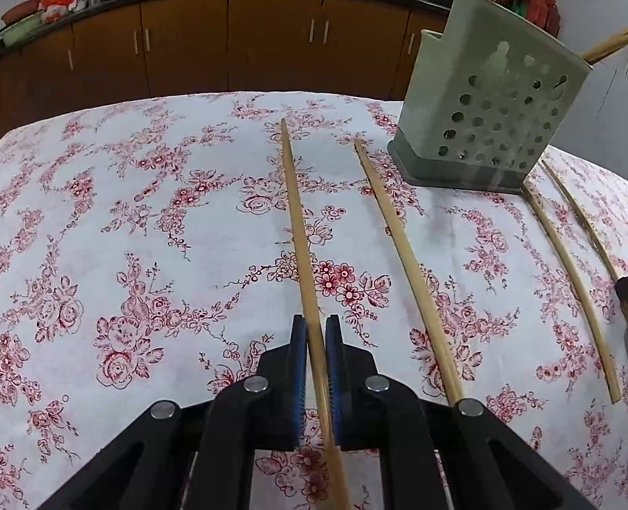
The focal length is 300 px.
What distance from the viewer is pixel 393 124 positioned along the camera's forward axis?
26.8 cm

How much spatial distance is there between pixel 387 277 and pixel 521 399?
101 millimetres

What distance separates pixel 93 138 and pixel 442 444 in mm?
321

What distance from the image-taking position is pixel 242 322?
0.13 m

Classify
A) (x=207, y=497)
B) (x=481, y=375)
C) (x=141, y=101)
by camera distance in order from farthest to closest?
(x=141, y=101), (x=481, y=375), (x=207, y=497)

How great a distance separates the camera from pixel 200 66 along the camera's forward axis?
41.41 inches

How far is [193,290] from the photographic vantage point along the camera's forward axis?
137 millimetres

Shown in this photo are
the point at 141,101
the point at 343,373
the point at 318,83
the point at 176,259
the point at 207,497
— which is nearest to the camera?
the point at 207,497

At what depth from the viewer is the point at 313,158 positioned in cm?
21.3

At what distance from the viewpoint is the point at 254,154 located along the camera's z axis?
0.685 ft

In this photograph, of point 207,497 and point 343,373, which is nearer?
point 207,497

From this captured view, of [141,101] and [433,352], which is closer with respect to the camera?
[433,352]

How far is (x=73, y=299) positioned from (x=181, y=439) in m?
0.11

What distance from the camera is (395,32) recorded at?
101.2cm

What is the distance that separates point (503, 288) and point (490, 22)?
15.8cm

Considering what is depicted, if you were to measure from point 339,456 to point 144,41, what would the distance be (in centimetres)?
145.7

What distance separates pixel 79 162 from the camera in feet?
0.62

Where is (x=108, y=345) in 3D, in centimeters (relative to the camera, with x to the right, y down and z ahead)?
(-9.4, 4.2, 11.1)

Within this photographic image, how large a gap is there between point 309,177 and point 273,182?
0.083ft

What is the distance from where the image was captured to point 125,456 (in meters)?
0.05

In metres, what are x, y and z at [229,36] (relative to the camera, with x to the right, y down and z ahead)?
(-0.351, -0.896, 0.966)

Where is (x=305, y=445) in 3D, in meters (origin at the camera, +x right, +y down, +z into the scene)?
(-0.003, 0.074, 0.100)
